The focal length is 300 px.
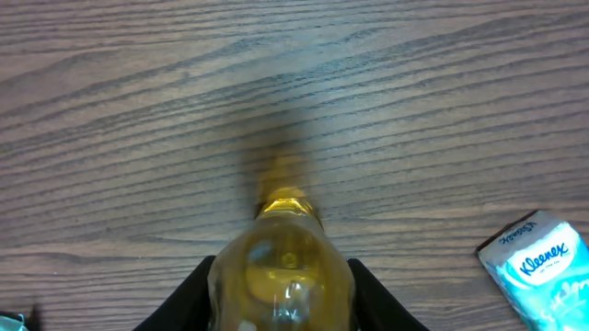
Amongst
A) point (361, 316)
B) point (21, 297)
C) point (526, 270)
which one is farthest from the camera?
point (21, 297)

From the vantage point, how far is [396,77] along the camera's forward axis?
0.19 metres

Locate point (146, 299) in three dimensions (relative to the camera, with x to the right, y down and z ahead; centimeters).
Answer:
(-9.9, 9.3, 20.3)

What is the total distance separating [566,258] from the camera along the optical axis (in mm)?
177

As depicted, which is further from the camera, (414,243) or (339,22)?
(414,243)

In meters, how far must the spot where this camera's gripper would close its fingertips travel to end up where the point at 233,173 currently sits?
0.11

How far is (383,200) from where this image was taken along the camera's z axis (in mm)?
198

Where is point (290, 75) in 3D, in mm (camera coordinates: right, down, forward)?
(-1, -55, 186)

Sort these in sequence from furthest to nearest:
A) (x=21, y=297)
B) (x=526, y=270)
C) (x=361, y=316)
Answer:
1. (x=21, y=297)
2. (x=526, y=270)
3. (x=361, y=316)

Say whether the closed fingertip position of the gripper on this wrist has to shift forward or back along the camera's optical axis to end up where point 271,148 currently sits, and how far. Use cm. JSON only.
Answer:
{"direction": "forward", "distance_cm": 9.7}

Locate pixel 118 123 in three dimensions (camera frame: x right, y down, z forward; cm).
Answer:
(-10.9, -2.5, 18.7)

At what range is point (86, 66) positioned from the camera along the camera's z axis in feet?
0.60

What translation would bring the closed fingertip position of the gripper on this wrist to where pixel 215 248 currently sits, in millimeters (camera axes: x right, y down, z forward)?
(-50, 22, 105)

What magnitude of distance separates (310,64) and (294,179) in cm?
7.3

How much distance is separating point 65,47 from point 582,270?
0.34 meters

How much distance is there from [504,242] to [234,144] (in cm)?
18.6

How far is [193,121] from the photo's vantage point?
7.40 inches

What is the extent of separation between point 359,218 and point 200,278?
140mm

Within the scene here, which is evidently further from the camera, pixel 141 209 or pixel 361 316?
pixel 141 209

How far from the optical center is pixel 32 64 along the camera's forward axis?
0.18 metres

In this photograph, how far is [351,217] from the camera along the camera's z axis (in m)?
0.20

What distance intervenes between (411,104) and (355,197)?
0.229 feet

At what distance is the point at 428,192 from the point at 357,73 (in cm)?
9.2

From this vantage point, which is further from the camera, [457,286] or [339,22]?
[457,286]

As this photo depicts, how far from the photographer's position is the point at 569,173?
19.8 cm

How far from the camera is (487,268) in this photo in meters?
0.20

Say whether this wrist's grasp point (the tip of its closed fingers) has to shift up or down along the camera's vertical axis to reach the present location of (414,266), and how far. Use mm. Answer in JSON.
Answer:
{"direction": "down", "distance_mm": 36}
